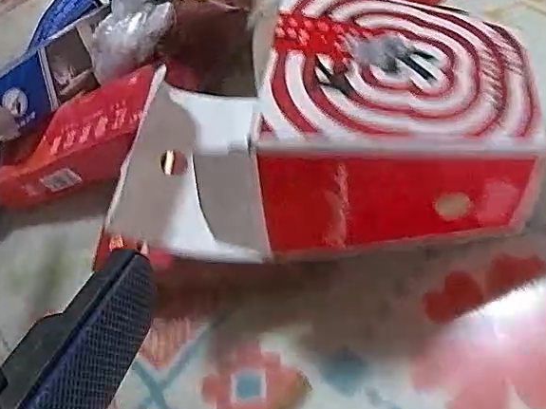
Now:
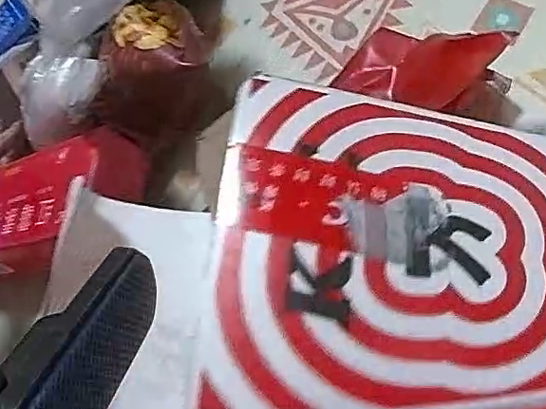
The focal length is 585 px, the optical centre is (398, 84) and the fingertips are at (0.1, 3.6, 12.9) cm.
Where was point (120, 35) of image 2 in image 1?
out of view
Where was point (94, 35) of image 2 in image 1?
out of view
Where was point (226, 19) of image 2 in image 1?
out of view
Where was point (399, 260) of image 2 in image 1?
[379, 66]
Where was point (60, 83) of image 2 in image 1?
[131, 30]
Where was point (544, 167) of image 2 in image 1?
[473, 31]
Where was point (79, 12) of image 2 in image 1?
out of view
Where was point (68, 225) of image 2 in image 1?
[147, 112]
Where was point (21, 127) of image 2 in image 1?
[91, 73]
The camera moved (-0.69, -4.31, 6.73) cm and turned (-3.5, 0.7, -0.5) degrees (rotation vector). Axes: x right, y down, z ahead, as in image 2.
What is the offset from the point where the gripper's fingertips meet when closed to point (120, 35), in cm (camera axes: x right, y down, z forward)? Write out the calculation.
Match in image 1: out of view, so can't triangulate
Depth ~ 18.5 cm
Right of the camera ~ -9.6 cm
Down from the camera ~ -1.7 cm
From the fingertips = (right, down, depth) - fingertips = (-9.6, -1.7, 18.5) - (0.1, 3.6, 12.9) = (-9.7, -5.3, 5.6) cm
Between the fingers? no
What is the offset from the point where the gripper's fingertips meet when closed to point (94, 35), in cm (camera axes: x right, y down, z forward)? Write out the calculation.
Match in image 1: out of view, so can't triangulate
Depth ~ 19.2 cm
Right of the camera ~ -11.1 cm
Down from the camera ~ -1.8 cm
From the fingertips = (right, down, depth) - fingertips = (-11.1, -1.8, 19.2) - (0.1, 3.6, 12.9) = (-11.2, -5.4, 6.3) cm
Between the fingers? no
